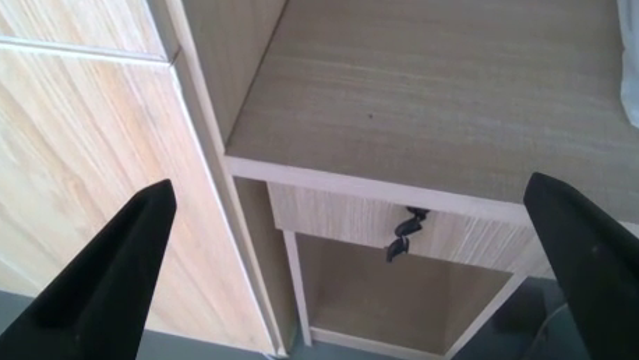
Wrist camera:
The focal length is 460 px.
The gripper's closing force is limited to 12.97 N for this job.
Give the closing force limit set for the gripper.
The closing force limit is 12.97 N.
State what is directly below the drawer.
An open compartment is directly below the drawer.
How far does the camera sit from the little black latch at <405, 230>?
Approx. 39.2cm
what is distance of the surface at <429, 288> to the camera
Approx. 89.5cm
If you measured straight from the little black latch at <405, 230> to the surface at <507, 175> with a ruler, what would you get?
Approx. 9.2cm
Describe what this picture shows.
Two black gripper fingers reach toward a pale wood-grain desk with a drawer and an open compartment, beside a light wooden cabinet.
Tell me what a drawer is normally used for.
Storing small items
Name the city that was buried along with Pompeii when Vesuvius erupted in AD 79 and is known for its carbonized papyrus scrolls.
The city was Herculaneum.
